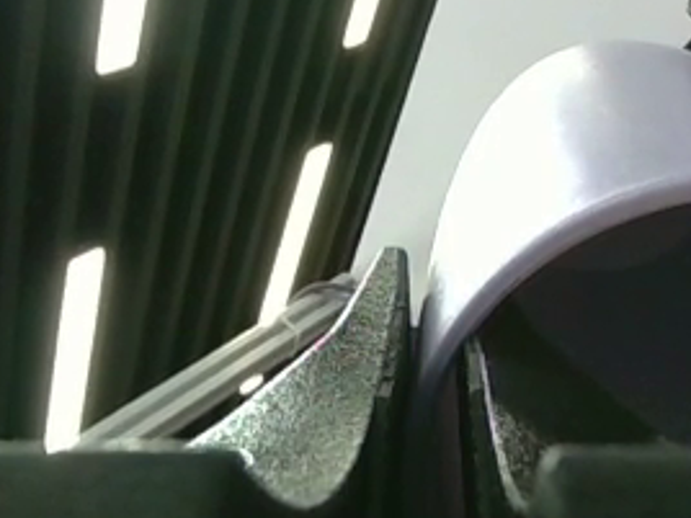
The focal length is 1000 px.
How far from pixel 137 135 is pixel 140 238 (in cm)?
46.1

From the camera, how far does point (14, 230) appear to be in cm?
279.1

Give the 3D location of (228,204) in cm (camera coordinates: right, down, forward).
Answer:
(-40.9, -20.0, 361.3)

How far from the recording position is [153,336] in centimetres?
390.7

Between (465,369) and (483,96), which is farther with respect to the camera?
(483,96)

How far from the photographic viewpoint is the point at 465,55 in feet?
2.682

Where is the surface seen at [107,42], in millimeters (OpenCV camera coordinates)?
(-606, -558, 2577)

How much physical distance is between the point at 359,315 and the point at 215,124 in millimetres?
3158

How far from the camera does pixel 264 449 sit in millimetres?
80

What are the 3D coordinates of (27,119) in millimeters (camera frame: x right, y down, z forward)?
(-784, -351, 2536)

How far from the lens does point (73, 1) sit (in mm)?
2430

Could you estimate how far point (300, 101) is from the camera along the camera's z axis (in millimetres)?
3562

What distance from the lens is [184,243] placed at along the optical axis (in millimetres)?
3527

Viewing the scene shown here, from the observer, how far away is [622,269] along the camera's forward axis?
0.189 meters

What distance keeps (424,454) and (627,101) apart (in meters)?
0.055

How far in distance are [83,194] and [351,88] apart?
46.24 inches

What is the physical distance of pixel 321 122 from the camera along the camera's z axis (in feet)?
12.579

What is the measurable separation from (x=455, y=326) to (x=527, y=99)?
0.207 ft

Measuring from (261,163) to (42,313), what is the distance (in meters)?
0.963
